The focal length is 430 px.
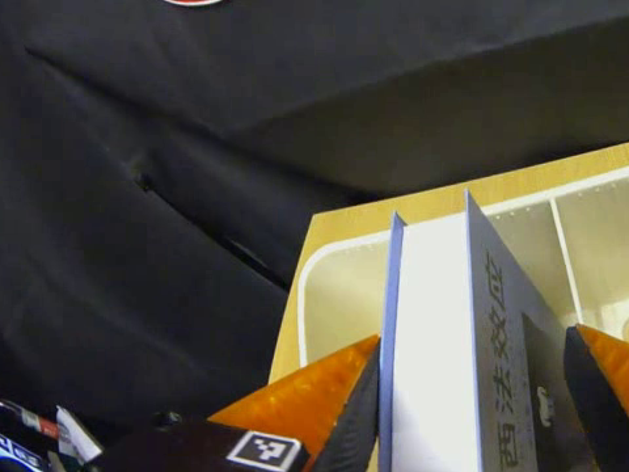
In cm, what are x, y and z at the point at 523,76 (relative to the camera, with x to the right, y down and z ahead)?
(18.7, -16.6, 31.8)

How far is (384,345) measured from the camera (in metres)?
0.133

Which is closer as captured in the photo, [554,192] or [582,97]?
[554,192]

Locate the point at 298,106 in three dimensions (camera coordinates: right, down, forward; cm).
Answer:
(-2.5, -16.3, 45.9)

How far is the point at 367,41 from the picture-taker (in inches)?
14.22

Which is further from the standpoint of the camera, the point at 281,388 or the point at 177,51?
the point at 177,51

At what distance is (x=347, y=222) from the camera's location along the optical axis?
0.552 metres

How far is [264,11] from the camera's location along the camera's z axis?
375 millimetres

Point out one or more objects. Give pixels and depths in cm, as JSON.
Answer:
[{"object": "grey cover", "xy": [443, 412], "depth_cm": 10.6}]

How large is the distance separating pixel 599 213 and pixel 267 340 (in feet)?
2.509

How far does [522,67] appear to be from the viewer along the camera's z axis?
1.020 ft

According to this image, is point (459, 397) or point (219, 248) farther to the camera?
point (219, 248)

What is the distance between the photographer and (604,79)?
0.284 meters

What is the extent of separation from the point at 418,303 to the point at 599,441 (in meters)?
0.075

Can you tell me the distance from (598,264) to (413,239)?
0.525ft

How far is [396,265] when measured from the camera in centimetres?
14.9

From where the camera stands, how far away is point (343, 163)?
507mm

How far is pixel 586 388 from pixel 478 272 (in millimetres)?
57
